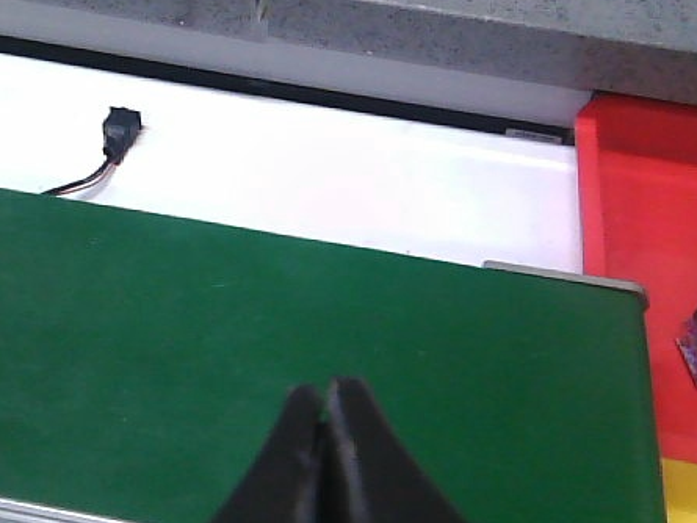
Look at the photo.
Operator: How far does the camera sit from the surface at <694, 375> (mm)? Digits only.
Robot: 423
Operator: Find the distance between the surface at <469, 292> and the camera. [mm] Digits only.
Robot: 366
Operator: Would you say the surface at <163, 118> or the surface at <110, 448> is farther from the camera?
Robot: surface at <163, 118>
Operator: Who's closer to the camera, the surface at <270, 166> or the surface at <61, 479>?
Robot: surface at <61, 479>
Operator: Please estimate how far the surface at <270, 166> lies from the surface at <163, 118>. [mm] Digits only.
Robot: 85
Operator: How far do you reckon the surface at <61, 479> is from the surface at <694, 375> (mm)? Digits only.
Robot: 321
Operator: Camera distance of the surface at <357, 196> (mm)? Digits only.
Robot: 492
